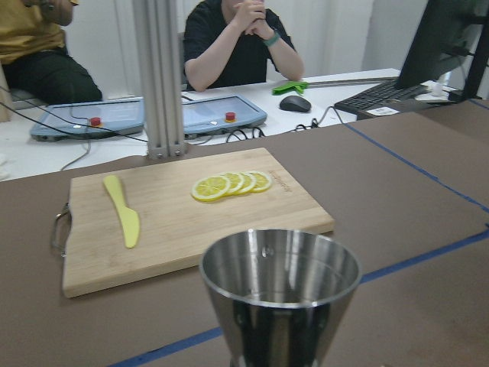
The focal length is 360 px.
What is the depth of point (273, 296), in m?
0.134
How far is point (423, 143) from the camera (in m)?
0.719
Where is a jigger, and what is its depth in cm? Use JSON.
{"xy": [280, 284], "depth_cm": 13.5}
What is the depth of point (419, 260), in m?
0.432
